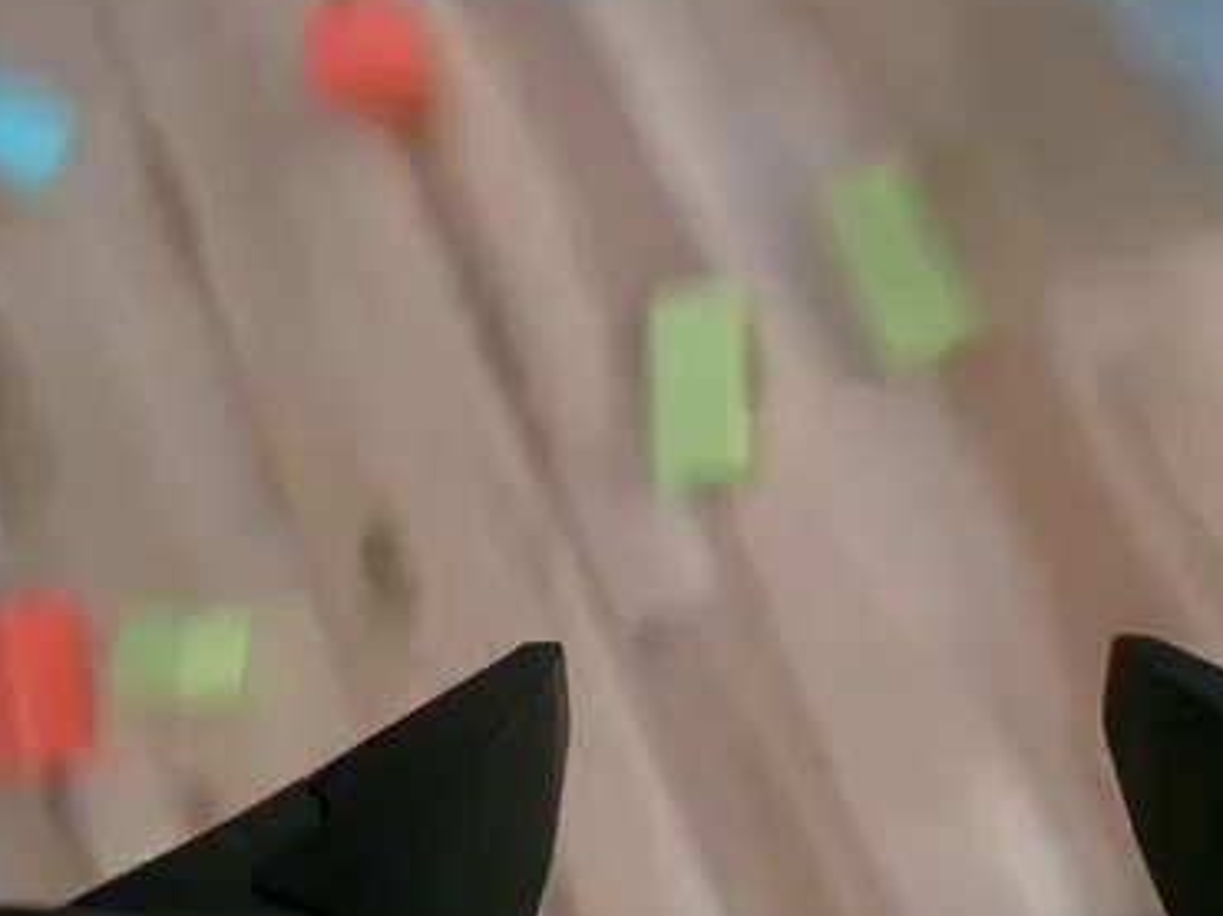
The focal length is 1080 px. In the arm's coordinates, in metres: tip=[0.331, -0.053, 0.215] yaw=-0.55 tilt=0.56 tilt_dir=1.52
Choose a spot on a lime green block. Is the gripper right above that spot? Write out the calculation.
Lime green block: at (913, 312)
Spot straight below the gripper: (999, 652)
Gap right in the picture ≈ -0.023 m
Gap up in the picture ≈ 0.107 m
Picture right, in the arm's axes = (cos(yaw), sin(yaw)) = (cos(-0.55), sin(-0.55)) = (0.853, -0.523)
Picture up, in the arm's axes = (-sin(yaw), cos(yaw)) = (0.523, 0.853)
Move = gap right * picture right + gap up * picture up = -0.023 * (0.853, -0.523) + 0.107 * (0.523, 0.853) = (0.036, 0.103) m
New position = tip + move = (0.331, -0.053) + (0.036, 0.103) = (0.367, 0.050) m
Length of the move = sqrt(0.036^2 + 0.103^2) = 0.109 m
Lined up (within 0.02 m)? 0.109 >= 0.02, so no
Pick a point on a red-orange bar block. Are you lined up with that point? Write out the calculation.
Red-orange bar block: at (24, 663)
Spot straight below the gripper: (999, 652)
Gap right in the picture ≈ -0.344 m
Gap up in the picture ≈ -0.008 m
Picture right, in the arm's axes = (cos(yaw), sin(yaw)) = (cos(-0.55), sin(-0.55)) = (0.853, -0.523)
Picture up, in the arm's axes = (-sin(yaw), cos(yaw)) = (0.523, 0.853)
Move = gap right * picture right + gap up * picture up = -0.344 * (0.853, -0.523) + (-0.008) * (0.523, 0.853) = (-0.298, 0.173) m
New position = tip + move = (0.331, -0.053) + (-0.298, 0.173) = (0.033, 0.120) m
Length of the move = sqrt((-0.298)^2 + 0.173^2) = 0.345 m
Lined up (within 0.02 m)? 0.345 >= 0.02, so no
